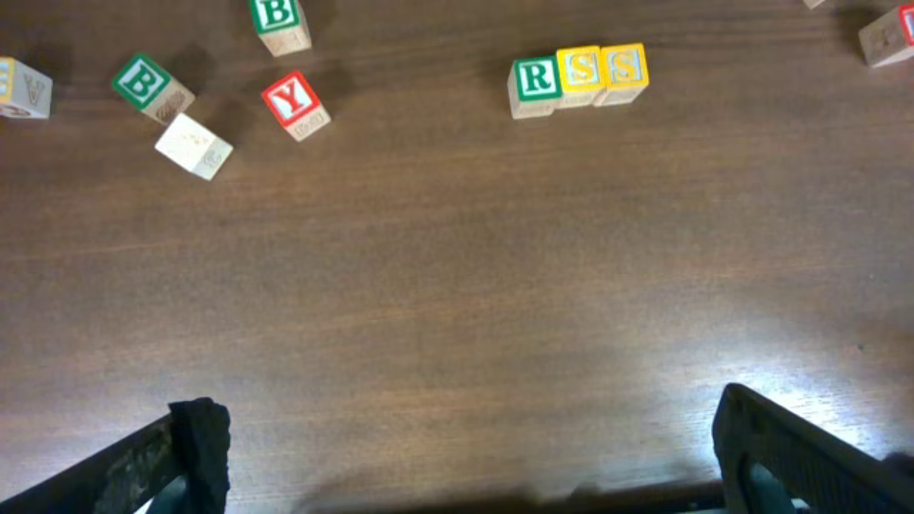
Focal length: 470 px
Any idea how wide the red-edged cube at (290, 97) is?
3.0 centimeters
Compute the depth of the red-edged cube at (290, 97) in camera coordinates.
30.8 centimeters
